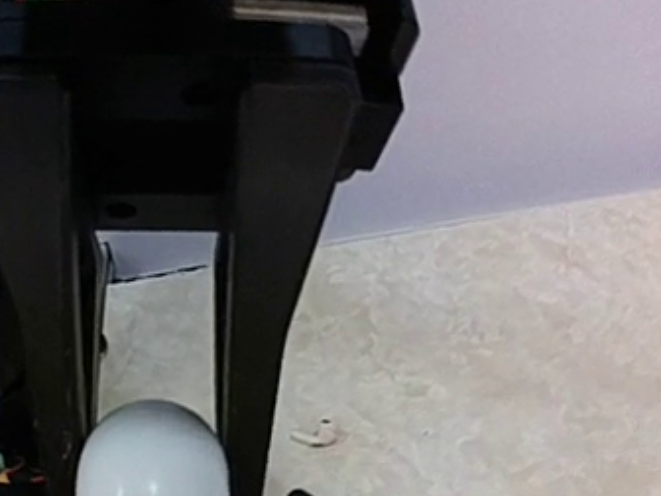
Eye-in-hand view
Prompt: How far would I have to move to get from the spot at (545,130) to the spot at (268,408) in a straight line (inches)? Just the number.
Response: 23.2

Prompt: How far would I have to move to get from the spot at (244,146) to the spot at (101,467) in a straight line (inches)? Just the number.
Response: 2.1

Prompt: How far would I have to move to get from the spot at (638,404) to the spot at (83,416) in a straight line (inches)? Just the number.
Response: 17.5

